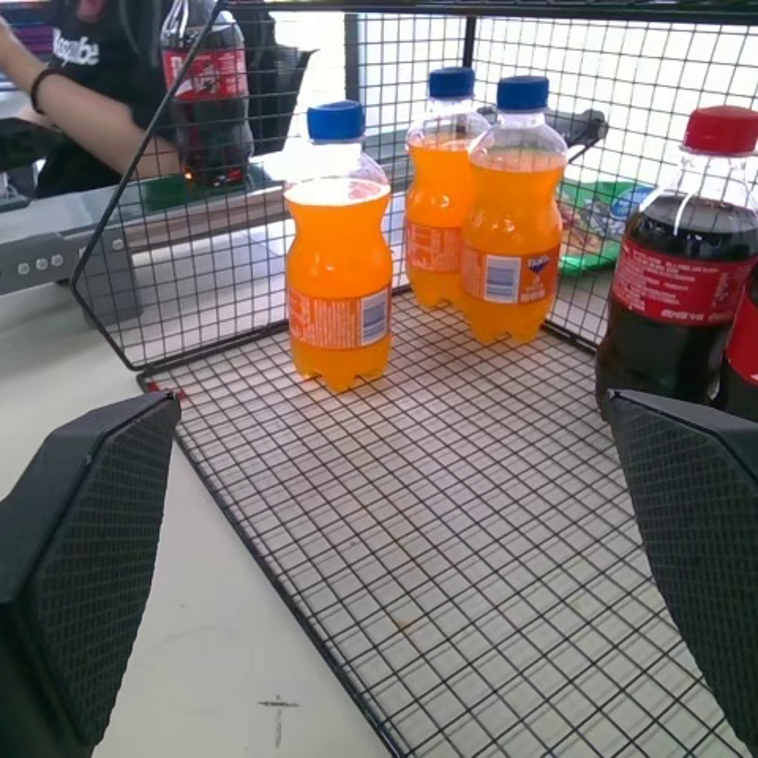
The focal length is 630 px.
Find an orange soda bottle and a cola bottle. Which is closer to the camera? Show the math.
Orange soda bottle: pixel (441, 135), depth ~ 40.7 cm
Cola bottle: pixel (209, 106), depth ~ 50.3 cm
Comparison: 40.7 < 50.3
Answer: orange soda bottle
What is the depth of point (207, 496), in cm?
31.4
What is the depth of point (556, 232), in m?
0.385
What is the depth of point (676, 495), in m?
0.081
